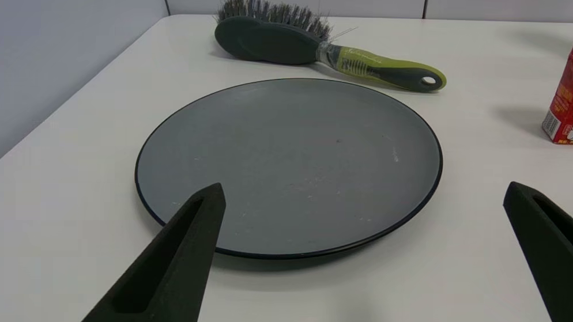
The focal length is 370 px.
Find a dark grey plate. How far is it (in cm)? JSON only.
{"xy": [290, 160], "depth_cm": 29.2}
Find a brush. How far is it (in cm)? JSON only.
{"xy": [324, 51], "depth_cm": 41.5}
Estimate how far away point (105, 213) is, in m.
0.254
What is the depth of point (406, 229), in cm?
24.8
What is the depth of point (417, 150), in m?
0.289
